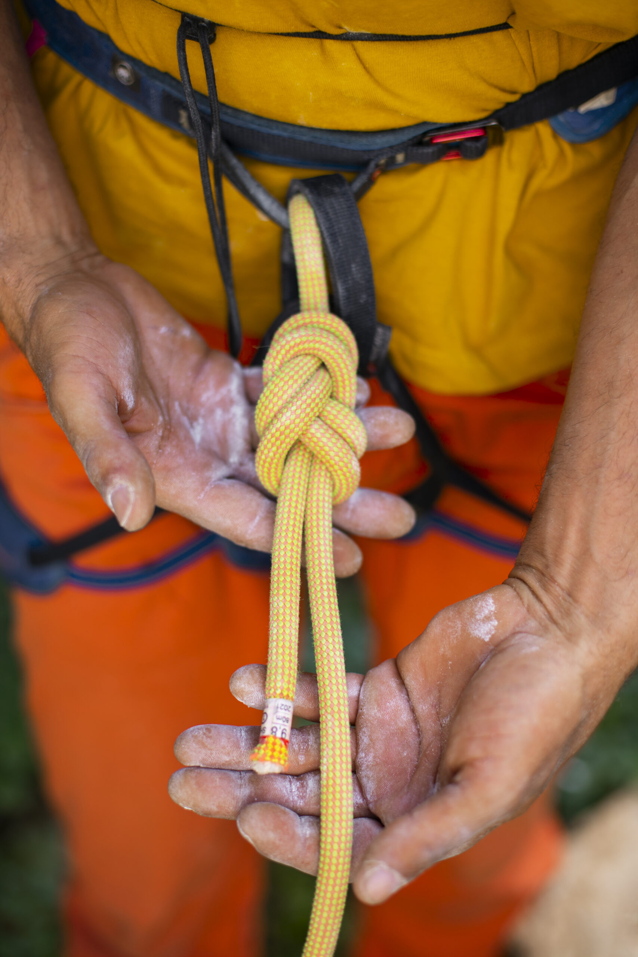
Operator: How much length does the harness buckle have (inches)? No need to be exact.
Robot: It's about 2 inches long.
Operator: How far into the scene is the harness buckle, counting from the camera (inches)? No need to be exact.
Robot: Estimated at 24 inches.
